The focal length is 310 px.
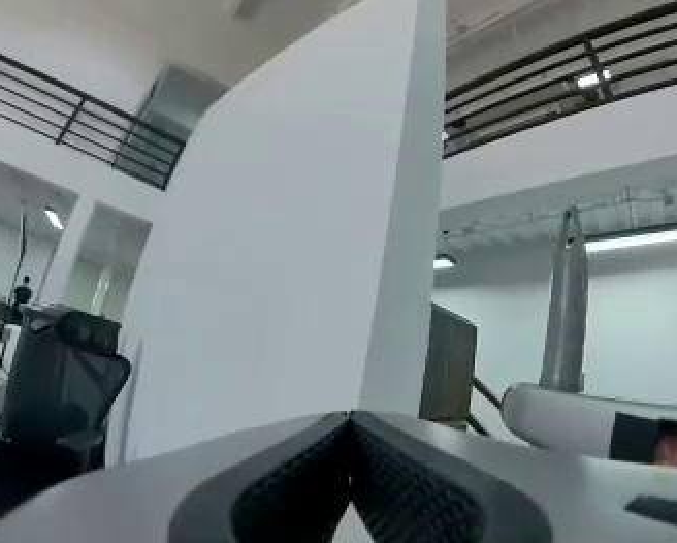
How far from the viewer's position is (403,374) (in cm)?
35.4

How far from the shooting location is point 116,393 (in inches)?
50.88

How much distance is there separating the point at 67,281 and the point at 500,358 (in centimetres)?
511.4

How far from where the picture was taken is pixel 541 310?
8.878 ft

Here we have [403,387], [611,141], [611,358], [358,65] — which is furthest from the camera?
[611,358]

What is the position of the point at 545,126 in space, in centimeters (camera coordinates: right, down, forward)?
(143.0, -98.7, 177.4)

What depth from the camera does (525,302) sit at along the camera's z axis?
2858 mm

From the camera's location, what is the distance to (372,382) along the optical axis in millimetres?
326

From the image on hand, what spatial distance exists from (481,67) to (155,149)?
5620 mm

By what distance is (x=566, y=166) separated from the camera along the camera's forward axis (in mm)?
1620

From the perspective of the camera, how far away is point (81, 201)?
338.7 cm

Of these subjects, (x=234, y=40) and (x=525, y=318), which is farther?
(x=234, y=40)

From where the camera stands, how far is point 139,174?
165.82 inches

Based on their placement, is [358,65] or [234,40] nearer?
[358,65]

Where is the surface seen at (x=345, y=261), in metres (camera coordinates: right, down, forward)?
(0.009, -0.013, 0.403)

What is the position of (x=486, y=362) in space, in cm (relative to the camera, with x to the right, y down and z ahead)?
(152.1, 95.6, 299.1)

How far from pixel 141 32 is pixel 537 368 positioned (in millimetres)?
7419

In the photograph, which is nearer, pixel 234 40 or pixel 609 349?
pixel 609 349

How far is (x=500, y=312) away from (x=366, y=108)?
309.8 centimetres

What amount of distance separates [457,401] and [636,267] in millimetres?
2991

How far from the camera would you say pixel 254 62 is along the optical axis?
5282 mm

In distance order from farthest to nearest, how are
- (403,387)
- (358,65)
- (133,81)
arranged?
(133,81) → (358,65) → (403,387)

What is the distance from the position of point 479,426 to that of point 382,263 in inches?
70.23
